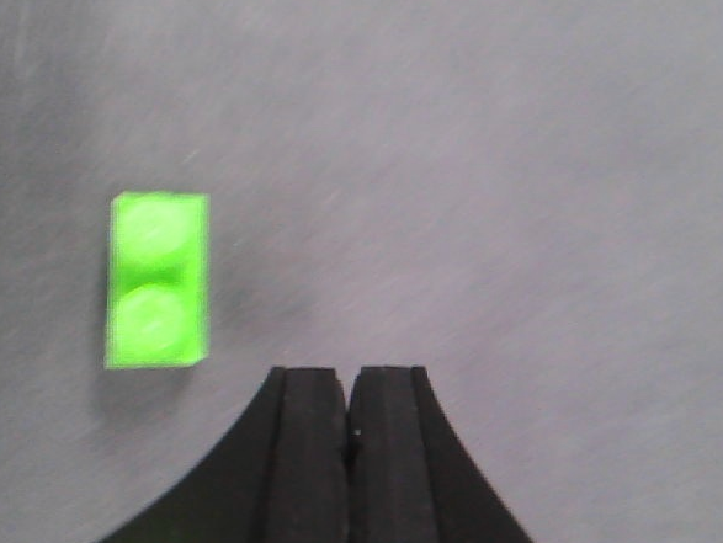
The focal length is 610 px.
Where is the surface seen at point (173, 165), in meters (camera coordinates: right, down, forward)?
(-0.081, -0.046, 0.257)

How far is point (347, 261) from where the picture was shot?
27.6cm

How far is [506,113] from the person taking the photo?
0.995 ft

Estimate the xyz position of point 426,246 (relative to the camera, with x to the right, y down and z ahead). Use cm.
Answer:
(3.1, -1.2, 28.8)

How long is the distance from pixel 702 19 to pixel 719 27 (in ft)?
0.040

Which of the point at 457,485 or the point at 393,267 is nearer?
the point at 457,485

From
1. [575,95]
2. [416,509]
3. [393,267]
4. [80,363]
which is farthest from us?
[575,95]

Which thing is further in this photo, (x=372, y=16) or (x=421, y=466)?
(x=372, y=16)

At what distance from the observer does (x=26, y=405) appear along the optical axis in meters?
0.242

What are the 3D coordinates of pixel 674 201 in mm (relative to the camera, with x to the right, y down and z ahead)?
(166, -38, 330)

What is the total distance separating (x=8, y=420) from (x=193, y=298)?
0.301 feet

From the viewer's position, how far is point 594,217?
1.034 feet

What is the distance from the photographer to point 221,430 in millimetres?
262

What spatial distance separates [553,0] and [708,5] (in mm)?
102

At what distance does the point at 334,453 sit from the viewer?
0.086 metres

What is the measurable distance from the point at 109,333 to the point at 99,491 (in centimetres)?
6.3

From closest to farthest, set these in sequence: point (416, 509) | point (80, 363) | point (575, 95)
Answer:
point (416, 509), point (80, 363), point (575, 95)

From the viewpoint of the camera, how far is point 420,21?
292 millimetres

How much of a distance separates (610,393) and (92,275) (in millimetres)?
249

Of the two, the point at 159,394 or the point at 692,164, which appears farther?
the point at 692,164

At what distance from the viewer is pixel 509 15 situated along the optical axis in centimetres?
30.7

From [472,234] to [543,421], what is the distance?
0.313 feet

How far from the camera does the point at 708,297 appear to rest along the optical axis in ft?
1.091
